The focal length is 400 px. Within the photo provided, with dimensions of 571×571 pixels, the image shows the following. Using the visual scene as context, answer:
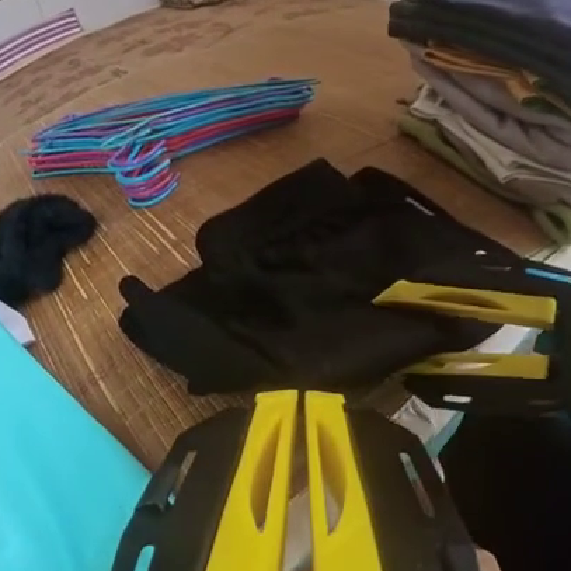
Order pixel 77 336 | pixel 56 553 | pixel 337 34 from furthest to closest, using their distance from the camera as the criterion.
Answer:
pixel 337 34, pixel 77 336, pixel 56 553

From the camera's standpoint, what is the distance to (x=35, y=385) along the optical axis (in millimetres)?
324

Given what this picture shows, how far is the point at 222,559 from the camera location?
0.204 ft

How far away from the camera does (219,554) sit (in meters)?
0.063

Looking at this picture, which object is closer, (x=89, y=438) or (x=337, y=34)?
(x=89, y=438)

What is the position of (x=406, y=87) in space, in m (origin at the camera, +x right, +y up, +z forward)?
(0.235, 0.414, 0.761)

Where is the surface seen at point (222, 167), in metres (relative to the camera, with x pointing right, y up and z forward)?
(-0.091, 0.175, 0.581)

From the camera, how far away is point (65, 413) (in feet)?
1.021

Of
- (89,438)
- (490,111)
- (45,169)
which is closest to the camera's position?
(89,438)

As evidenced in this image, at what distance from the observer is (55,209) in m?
0.459

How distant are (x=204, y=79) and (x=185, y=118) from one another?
1.275 feet

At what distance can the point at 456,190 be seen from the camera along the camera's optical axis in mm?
513

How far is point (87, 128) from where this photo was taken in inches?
23.20

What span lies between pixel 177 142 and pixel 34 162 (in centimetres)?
29.4

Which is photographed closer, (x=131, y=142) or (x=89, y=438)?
(x=89, y=438)

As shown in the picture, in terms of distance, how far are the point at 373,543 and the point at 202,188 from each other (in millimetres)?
534

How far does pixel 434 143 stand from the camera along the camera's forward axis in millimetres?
563

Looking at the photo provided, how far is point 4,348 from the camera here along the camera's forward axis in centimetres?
33.9

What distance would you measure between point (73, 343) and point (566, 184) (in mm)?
599

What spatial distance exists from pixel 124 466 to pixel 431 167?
53.6 centimetres

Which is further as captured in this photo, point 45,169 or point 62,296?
point 45,169

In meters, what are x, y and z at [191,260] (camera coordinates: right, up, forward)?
(-0.105, 0.031, 0.447)
